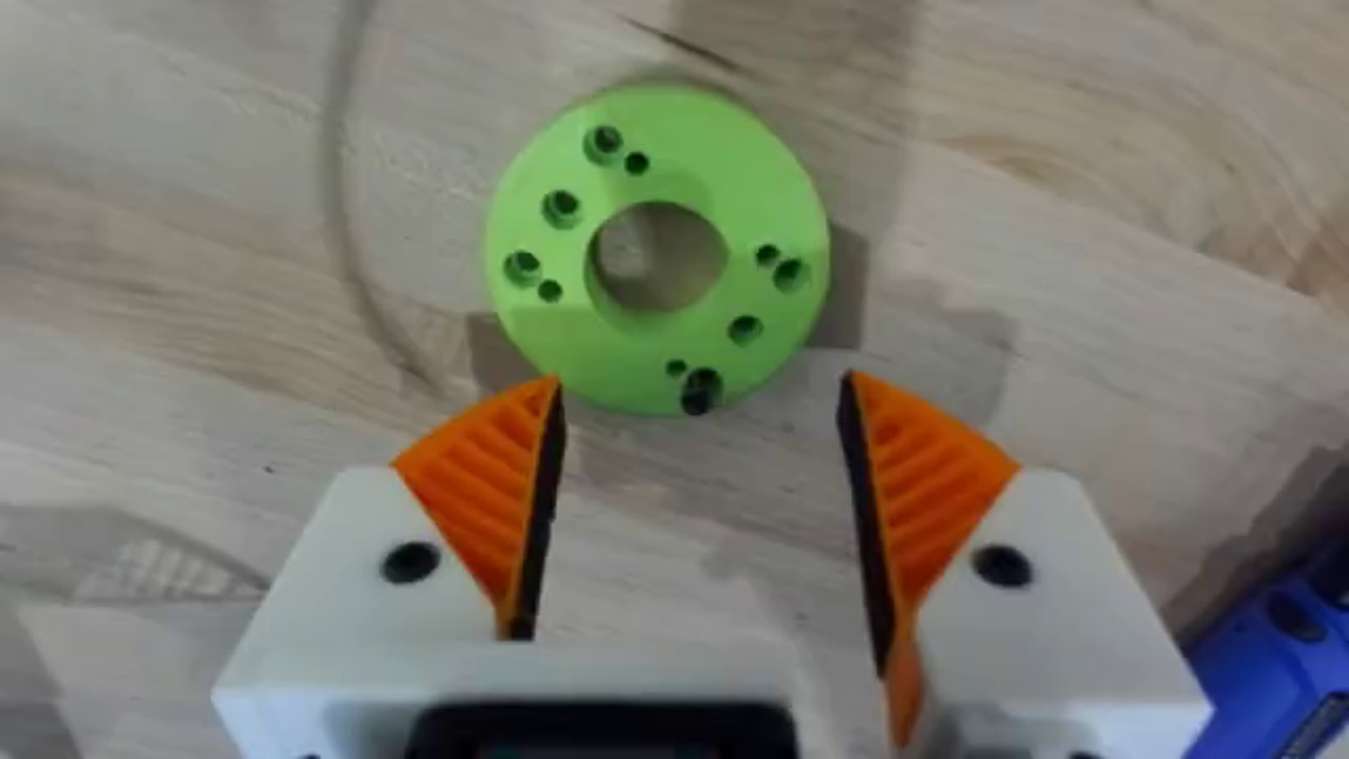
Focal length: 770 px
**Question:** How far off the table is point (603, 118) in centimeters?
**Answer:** About 1.9 centimetres.

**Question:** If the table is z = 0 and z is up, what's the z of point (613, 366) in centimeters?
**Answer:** About 2.0 centimetres.

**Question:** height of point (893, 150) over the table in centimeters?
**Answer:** About 0.0 centimetres.

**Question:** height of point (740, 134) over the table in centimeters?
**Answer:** About 2.0 centimetres.

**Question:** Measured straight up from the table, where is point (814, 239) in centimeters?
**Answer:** About 1.8 centimetres.

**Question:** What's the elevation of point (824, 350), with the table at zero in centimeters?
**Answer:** About 0.0 centimetres.

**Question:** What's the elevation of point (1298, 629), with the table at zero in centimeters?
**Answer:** About 3.3 centimetres.

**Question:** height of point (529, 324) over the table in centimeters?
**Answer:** About 2.0 centimetres.

